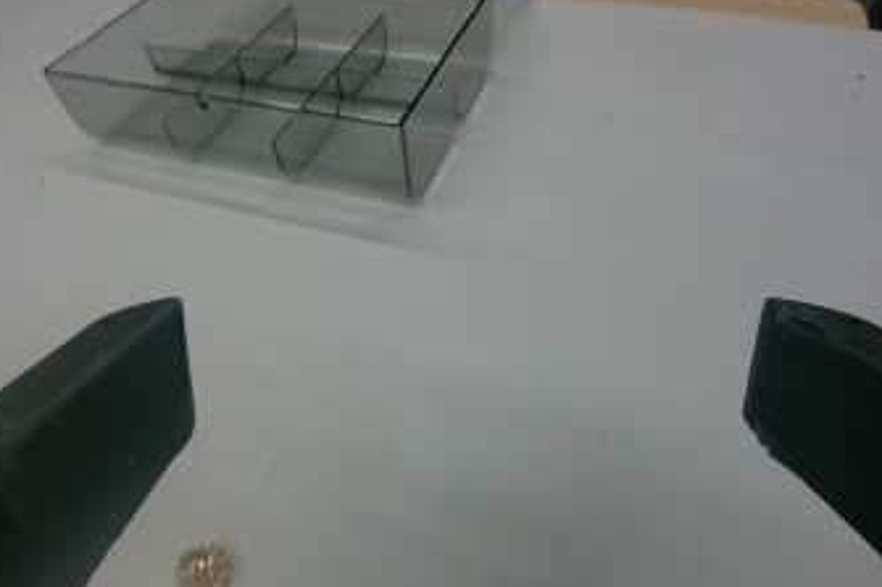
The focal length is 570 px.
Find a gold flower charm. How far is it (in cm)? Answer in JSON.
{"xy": [206, 569], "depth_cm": 15.8}
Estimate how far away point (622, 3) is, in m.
0.352
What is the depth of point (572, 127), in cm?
27.5
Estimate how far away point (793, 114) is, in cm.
26.8
